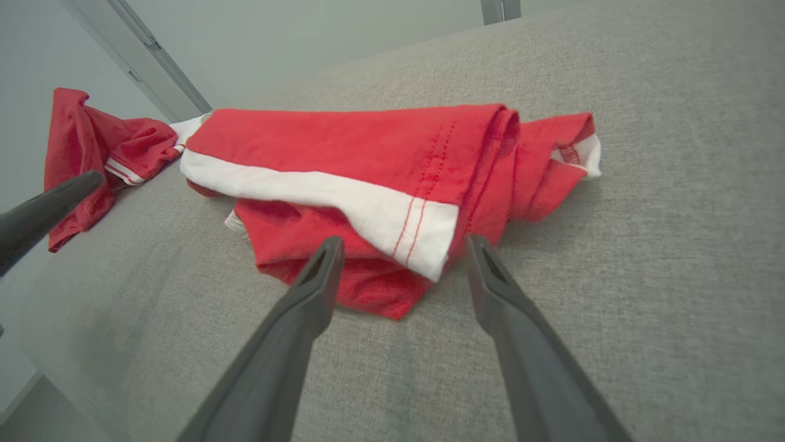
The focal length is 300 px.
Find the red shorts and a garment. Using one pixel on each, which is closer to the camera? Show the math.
Red shorts: pixel (343, 159), depth ≈ 14.0 cm
Garment: pixel (104, 153), depth ≈ 38.9 cm
Compare the depths: 14.0 < 38.9
Answer: red shorts
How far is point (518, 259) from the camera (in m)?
0.136
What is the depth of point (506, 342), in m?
0.074
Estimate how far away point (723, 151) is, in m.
0.131
